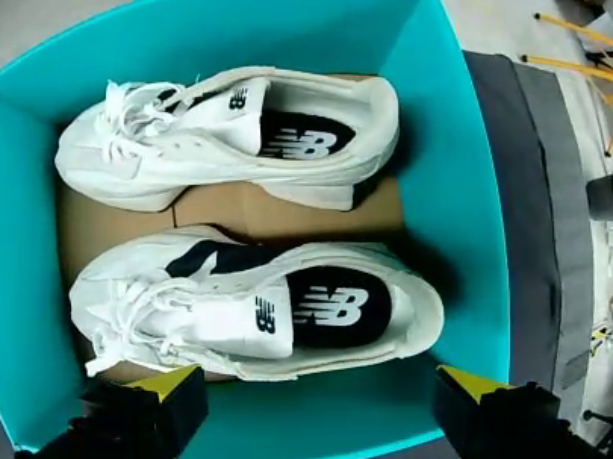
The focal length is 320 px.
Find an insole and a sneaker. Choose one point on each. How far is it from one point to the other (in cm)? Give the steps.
Insole: pixel (339, 305), depth ≈ 23.4 cm
Sneaker: pixel (182, 297), depth ≈ 17.8 cm
Offset in the image plane ≈ 9.8 cm
Depth offset = 23.4 − 17.8 = 5.6 cm
Total distance = √(offset in the image plane² + depth offset²) = √(9.8² + 5.6²) = 11.3 cm
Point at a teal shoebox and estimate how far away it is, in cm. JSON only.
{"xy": [306, 21], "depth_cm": 19.4}
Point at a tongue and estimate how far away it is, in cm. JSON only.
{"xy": [229, 115], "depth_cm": 17.1}
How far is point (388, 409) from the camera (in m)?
0.194
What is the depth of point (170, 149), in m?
0.170
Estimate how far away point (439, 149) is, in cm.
19.7
